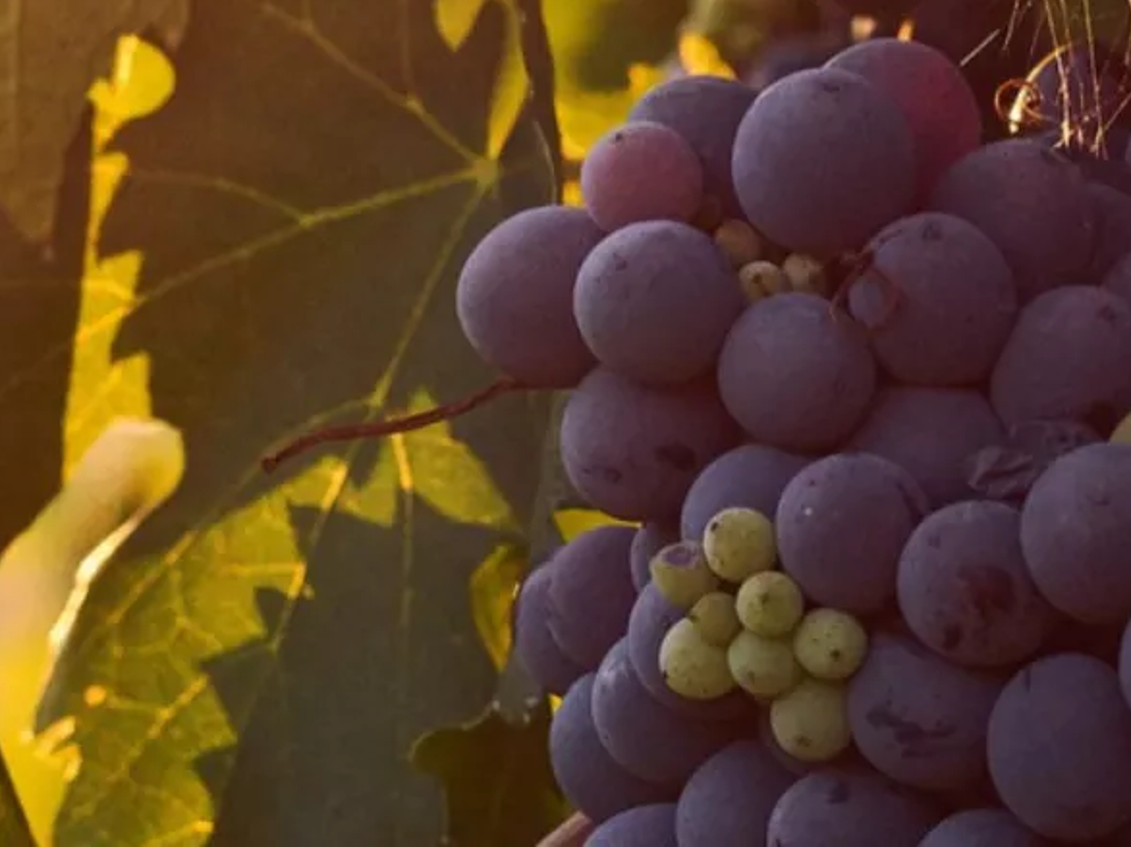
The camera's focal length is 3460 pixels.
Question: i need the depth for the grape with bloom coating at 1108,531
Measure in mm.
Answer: The depth is 275 millimeters.

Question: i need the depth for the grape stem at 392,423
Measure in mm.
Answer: The depth is 325 millimeters.

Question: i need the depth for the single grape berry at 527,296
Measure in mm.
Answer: The depth is 303 millimeters.

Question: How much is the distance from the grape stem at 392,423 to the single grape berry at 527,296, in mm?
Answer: I'd say 28 millimeters.

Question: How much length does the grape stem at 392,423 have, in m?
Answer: About 0.026 meters, I think.

